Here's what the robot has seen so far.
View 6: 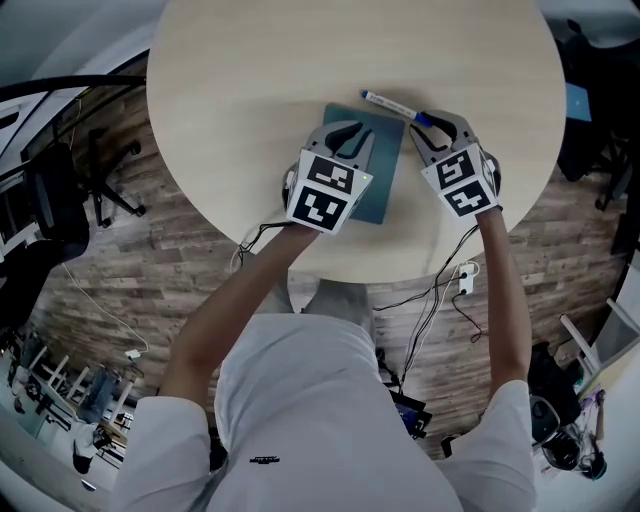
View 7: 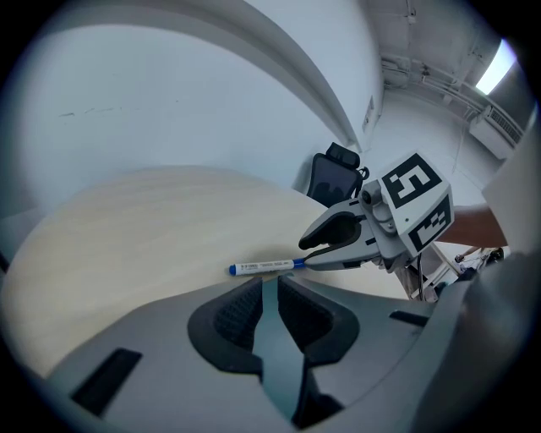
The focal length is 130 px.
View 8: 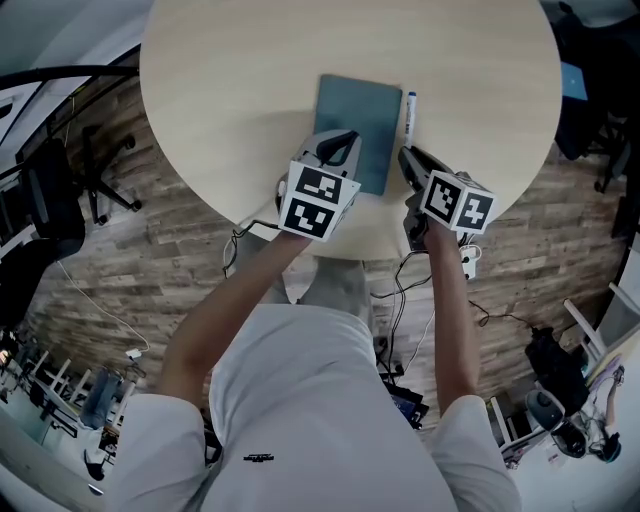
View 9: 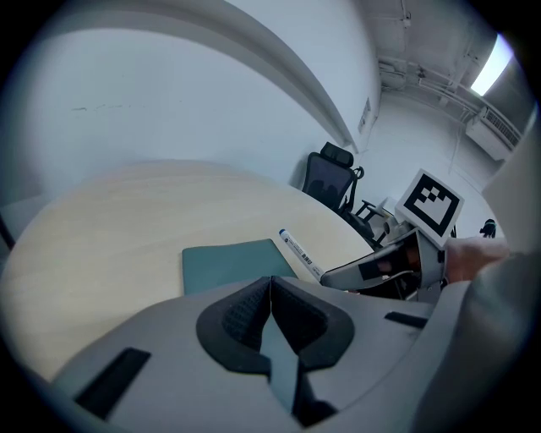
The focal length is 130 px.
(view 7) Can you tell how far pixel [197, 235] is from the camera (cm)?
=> Roughly 23.0 cm.
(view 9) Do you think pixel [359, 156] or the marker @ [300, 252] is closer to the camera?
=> Going with the marker @ [300, 252].
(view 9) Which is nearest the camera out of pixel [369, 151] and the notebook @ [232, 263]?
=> That would be the notebook @ [232, 263].
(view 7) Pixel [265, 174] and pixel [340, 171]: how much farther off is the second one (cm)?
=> It's 22.7 cm farther away.
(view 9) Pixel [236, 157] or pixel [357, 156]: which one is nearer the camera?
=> Pixel [236, 157] is the nearer one.
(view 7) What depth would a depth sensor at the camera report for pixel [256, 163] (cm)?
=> It's about 88.0 cm away.
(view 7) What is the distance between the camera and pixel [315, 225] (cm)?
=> The depth is 19.5 cm.
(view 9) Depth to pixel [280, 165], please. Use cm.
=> Maybe 117.5 cm.
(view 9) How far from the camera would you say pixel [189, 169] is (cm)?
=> Roughly 49.4 cm from the viewpoint.
